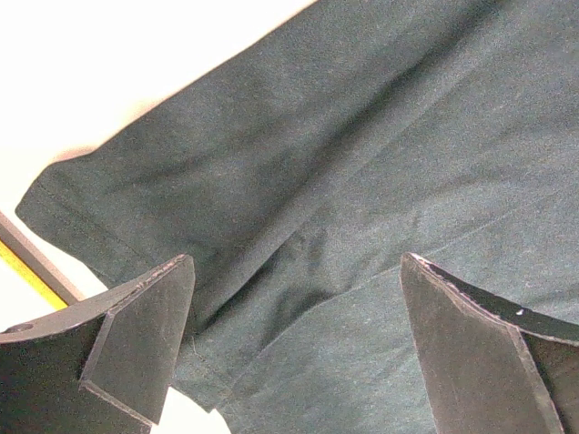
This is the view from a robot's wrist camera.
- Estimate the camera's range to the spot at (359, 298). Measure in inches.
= 9.1
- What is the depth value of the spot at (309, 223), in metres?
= 0.208
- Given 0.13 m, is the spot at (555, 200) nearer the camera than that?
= nope
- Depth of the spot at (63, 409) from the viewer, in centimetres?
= 7.0
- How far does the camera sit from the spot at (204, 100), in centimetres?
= 18.1
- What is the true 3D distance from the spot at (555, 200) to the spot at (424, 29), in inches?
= 4.8
